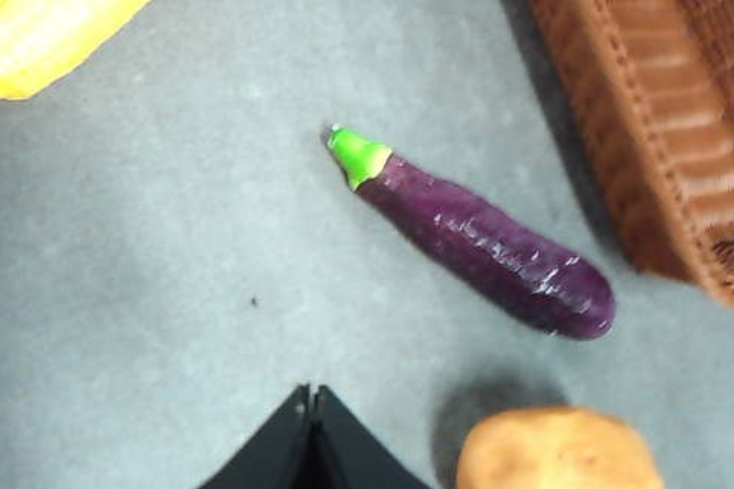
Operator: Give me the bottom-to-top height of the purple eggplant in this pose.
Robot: The purple eggplant rises 3.9 cm from the work surface.
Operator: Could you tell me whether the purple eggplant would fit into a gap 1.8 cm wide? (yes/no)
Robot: no
